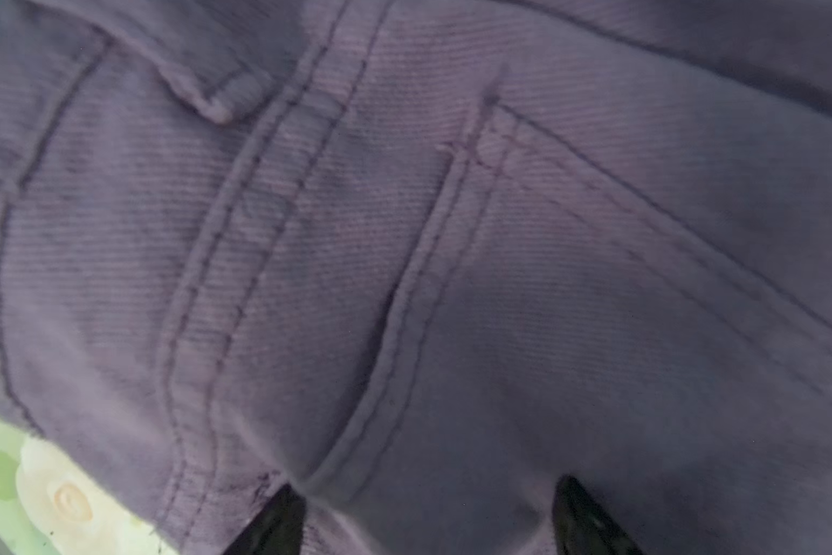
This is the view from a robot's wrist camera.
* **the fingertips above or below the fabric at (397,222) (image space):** below
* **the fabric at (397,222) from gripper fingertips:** 7 centimeters
